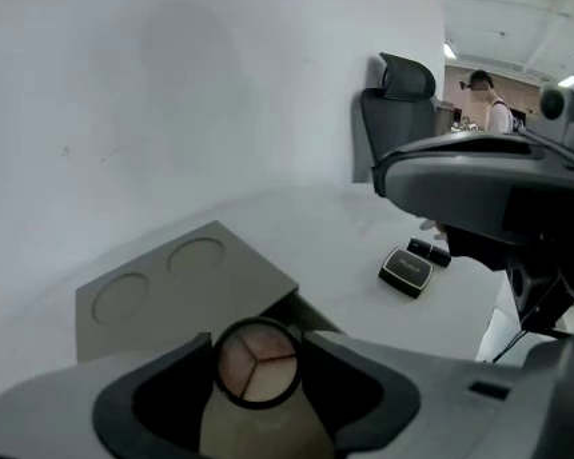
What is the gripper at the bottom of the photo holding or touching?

It is holding a round, black-rimmed item with three coloured sections, which looks like a makeup compact.

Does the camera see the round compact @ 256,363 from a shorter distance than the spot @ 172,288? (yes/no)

yes

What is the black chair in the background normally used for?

It is normally used for sitting on.

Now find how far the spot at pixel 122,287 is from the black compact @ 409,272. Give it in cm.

37.2

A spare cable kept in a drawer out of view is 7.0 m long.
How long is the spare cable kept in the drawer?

7.0 m

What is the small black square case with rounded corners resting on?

It is resting on the white table.

